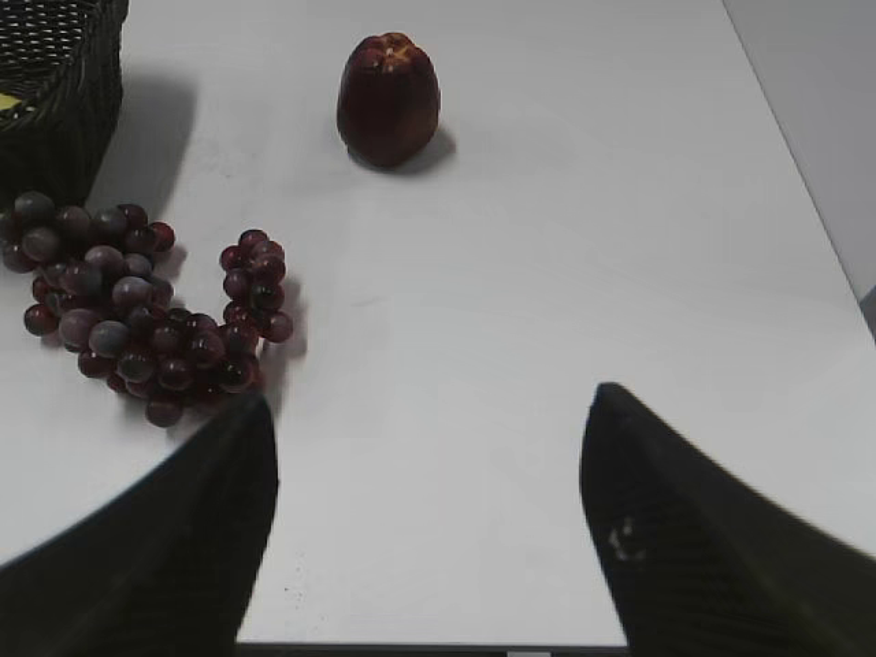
Q1. My camera shows the black basket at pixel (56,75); should I move up or down in this frame to point straight at it? Answer in a sentence.
A1. Go up to aim at the black basket.

Q2. Looking at the image, is the black basket situated on the gripper's left or right? Tell me briefly.
A2. Confirmed: left.

Q3. Determine the axial distance between the fingertips and the black basket. Roughly is fine. Tell me briefly.
A3. Approx. 304 millimetres.

